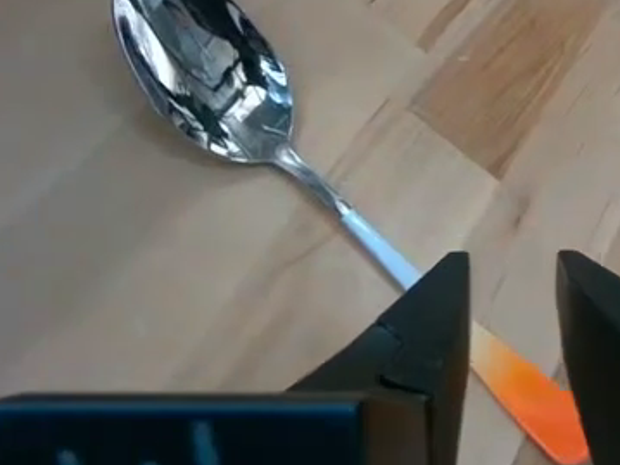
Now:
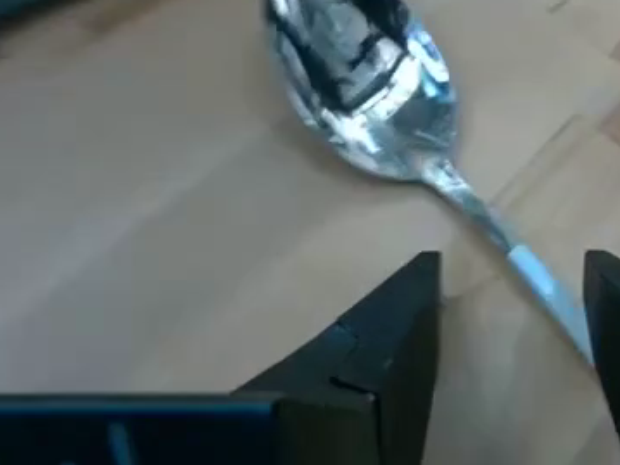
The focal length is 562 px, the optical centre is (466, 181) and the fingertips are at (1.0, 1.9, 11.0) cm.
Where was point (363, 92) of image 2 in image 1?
[224, 105]
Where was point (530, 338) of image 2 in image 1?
[361, 280]
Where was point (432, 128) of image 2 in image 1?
[277, 124]
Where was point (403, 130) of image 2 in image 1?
[254, 127]
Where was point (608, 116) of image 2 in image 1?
[414, 98]
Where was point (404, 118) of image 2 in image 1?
[255, 118]
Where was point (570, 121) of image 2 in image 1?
[384, 104]
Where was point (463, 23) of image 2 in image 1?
[294, 16]
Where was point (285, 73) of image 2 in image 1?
[149, 82]
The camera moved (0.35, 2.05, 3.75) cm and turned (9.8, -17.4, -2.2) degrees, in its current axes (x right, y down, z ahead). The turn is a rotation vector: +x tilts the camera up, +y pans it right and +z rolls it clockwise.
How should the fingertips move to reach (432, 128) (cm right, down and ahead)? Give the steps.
In image 1: (277, 124)
Lens distortion: small
With the camera's turn undone = (277, 124) rotated by (-9.8, 17.4, 2.2) degrees = (455, 218)
Shift in y = 218 - 128 = 90 px
Pixels from centre = 218 - 181 = 37 px
Depth = (focal length * move down - pixels from centre * move ahead) / shift = (562 * 2.05 - 37 * 3.75) / 90 = (1152.1 - 138.75) / 90 = 1013.35 / 90 = 11.3 cm
Right of the camera = (x - centre x) * depth / focal length = (432 - 466) * 11.3 / 562 = -0.7 cm
Down from the camera = (y - centre y) * depth / focal length = (128 - 181) * 11.3 / 562 = -1.1 cm
Offset = (right, down, depth) - fingertips = (-0.7, -1.1, 11.3) - (1.0, 1.9, 11.0) = (-1.7, -3.0, 0.3) cm
If I closed now, would that point be between the fingertips? no
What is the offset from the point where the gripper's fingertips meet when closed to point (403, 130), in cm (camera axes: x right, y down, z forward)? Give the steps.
In image 1: (254, 127)
Lens distortion: small
With the camera's turn undone = (254, 127) rotated by (-9.8, 17.4, 2.2) degrees = (435, 220)
Shift in y = 220 - 130 = 90 px
Pixels from centre = 220 - 181 = 39 px
Depth = (focal length * move down - pixels from centre * move ahead) / shift = (562 * 2.05 - 39 * 3.75) / 90 = (1152.1 - 146.25) / 90 = 1005.85 / 90 = 11.2 cm
Right of the camera = (x - centre x) * depth / focal length = (403 - 466) * 11.2 / 562 = -1.3 cm
Down from the camera = (y - centre y) * depth / focal length = (130 - 181) * 11.2 / 562 = -1.0 cm
Offset = (right, down, depth) - fingertips = (-1.3, -1.0, 11.2) - (1.0, 1.9, 11.0) = (-2.3, -2.9, 0.2) cm
If I closed now, would that point be between the fingertips? no
